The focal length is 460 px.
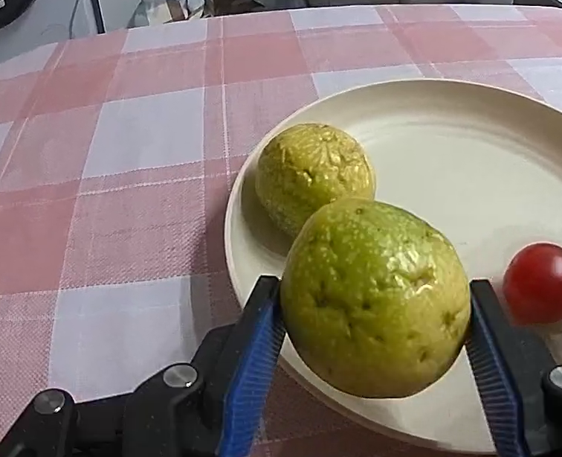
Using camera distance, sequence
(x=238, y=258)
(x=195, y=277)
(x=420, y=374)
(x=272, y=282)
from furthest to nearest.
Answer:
(x=195, y=277), (x=238, y=258), (x=272, y=282), (x=420, y=374)

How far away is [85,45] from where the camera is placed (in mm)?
343

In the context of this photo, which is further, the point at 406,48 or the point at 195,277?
the point at 406,48

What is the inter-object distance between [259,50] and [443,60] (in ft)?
0.444

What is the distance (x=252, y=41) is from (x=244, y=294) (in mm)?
238

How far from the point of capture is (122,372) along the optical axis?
0.523 feet

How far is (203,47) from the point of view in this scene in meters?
0.325

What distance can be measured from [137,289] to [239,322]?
0.336 feet

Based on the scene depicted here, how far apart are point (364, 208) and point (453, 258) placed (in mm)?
23

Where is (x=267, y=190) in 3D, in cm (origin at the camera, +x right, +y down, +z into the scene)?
(-0.5, -1.4, 17.1)

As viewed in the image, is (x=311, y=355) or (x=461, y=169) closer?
(x=311, y=355)

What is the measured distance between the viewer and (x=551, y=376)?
0.221ft

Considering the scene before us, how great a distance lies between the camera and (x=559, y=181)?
0.203m

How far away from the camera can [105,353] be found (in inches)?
6.50

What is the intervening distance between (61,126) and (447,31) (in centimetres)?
30.4

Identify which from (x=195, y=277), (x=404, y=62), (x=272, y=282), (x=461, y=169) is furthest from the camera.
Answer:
(x=404, y=62)

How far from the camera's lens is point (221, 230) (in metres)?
0.203

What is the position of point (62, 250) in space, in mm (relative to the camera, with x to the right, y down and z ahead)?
(-104, 13, 200)

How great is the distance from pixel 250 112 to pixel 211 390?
20.9cm

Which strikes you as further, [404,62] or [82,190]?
[404,62]

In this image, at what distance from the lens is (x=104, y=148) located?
24.7cm

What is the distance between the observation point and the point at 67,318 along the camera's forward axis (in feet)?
0.574

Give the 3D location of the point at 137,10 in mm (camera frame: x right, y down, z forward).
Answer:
(-439, -602, 1169)
